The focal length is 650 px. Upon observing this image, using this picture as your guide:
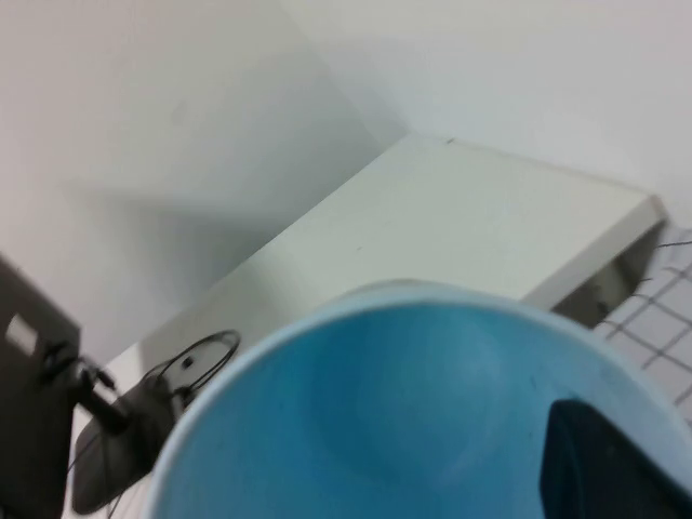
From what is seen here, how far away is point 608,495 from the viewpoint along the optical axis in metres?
0.082

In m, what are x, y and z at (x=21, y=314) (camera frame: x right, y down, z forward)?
(-0.391, 0.059, 0.817)

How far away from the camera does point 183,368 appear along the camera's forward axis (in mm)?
936

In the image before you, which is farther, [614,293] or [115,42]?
[115,42]

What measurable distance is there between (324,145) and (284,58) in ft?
0.513

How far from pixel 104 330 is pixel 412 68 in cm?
65.3

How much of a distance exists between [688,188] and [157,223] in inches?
29.98

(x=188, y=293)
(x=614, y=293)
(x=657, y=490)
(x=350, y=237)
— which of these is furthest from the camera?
(x=188, y=293)

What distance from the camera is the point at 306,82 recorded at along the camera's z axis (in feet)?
3.474

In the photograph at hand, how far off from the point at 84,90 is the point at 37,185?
15.7 cm

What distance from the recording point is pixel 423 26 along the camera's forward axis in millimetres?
725

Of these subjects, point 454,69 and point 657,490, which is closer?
point 657,490

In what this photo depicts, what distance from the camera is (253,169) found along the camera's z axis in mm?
1078

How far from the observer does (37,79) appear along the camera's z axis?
0.914m

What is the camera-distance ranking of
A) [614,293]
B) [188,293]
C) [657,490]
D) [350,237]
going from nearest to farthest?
[657,490] → [614,293] → [350,237] → [188,293]

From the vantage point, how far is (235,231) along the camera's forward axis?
1107 mm

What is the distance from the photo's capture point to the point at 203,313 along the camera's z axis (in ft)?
3.378

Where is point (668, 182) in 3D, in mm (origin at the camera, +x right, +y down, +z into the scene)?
(300, -77, 596)

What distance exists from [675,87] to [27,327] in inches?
29.16

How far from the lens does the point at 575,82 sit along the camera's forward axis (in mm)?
594

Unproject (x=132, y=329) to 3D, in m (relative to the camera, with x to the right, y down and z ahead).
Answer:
(-0.344, 0.105, 1.104)

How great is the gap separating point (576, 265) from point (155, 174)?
658 mm

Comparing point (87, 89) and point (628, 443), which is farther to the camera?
point (87, 89)
